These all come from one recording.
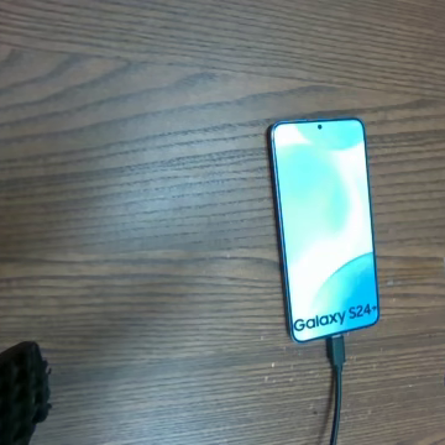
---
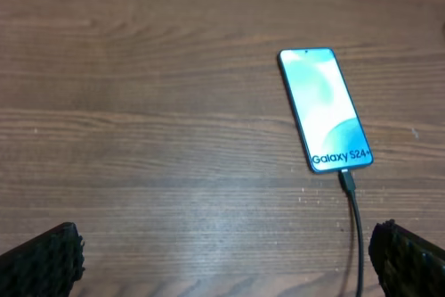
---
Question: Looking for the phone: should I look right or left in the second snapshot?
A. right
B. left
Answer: A.

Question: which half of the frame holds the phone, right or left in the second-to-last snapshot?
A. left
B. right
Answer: B.

